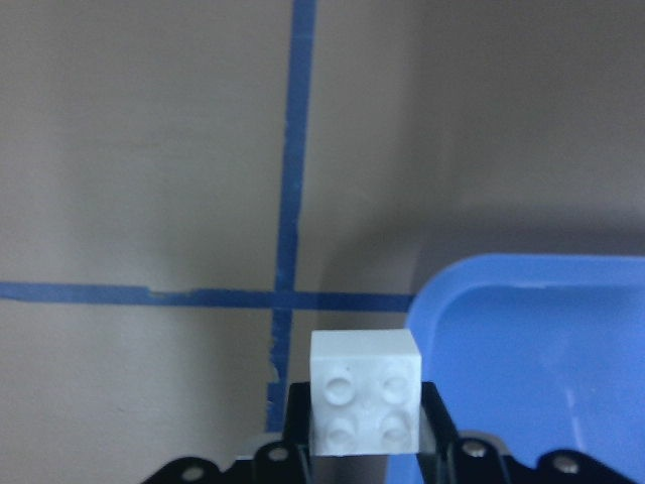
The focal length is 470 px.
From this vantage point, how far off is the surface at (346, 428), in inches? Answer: 5.5 inches
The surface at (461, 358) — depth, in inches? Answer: 9.8 inches
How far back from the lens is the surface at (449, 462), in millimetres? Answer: 113 millimetres
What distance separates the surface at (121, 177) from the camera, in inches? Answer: 8.6 inches
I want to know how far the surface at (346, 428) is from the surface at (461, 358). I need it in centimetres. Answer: 12.7 centimetres
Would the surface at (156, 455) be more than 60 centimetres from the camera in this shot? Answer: No
